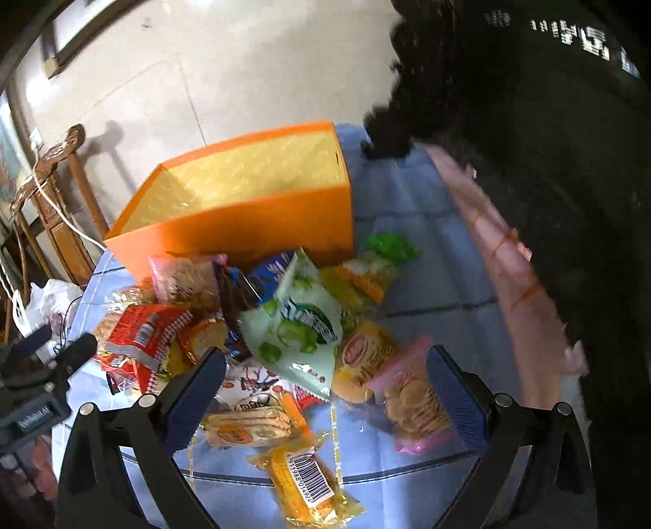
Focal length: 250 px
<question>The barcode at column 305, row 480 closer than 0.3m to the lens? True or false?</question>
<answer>true</answer>
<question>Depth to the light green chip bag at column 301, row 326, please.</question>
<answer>0.19m</answer>
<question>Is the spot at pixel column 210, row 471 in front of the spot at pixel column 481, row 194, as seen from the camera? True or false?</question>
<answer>true</answer>
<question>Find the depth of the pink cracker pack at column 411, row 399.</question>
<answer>0.19m</answer>
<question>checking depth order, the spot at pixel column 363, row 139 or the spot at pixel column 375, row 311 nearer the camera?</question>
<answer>the spot at pixel column 375, row 311</answer>
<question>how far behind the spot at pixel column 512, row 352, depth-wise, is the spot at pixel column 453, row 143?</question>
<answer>0.15m</answer>
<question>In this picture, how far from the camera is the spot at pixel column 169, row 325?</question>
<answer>0.19m</answer>
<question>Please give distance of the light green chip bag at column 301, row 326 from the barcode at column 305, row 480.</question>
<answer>0.12m</answer>
